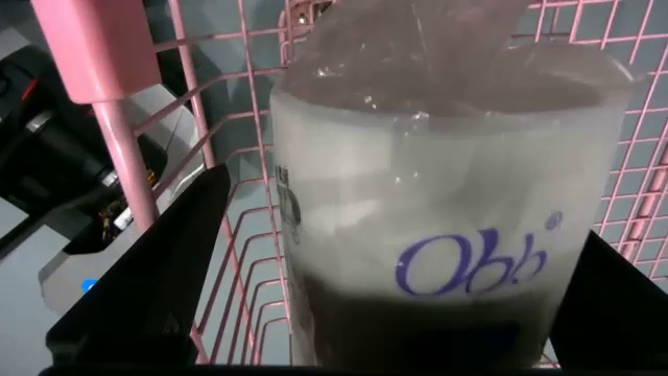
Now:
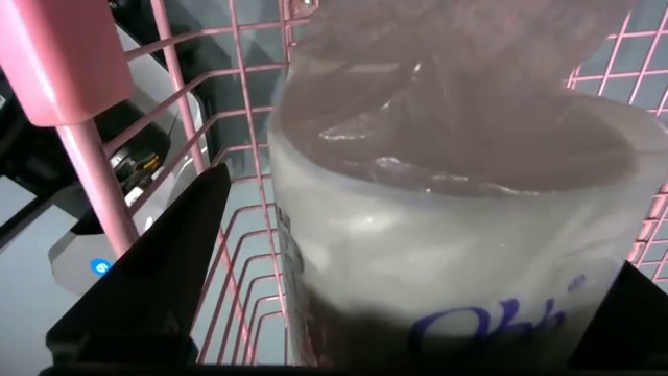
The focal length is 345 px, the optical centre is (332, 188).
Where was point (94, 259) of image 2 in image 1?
[86, 280]
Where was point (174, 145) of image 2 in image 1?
[171, 161]
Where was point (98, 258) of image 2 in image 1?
[90, 279]
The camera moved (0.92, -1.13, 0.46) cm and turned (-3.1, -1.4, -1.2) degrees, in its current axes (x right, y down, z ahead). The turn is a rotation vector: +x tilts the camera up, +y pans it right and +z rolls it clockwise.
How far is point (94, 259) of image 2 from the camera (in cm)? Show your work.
Same point in image 1: (86, 280)
Lens distortion: small
Without the rotation = (86, 280) rotated by (3.1, 1.4, 1.2) degrees = (100, 254)
Disparity in x = 100 - 94 = 6 px, too small to triangulate
Estimated depth ≈ 69.4 cm
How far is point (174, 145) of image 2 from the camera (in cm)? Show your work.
Same point in image 1: (171, 161)
Lens distortion: small
Without the rotation = (171, 161) rotated by (3.1, 1.4, 1.2) degrees = (181, 139)
Disparity in x = 181 - 174 = 7 px, too small to triangulate
Estimated depth ≈ 62.6 cm
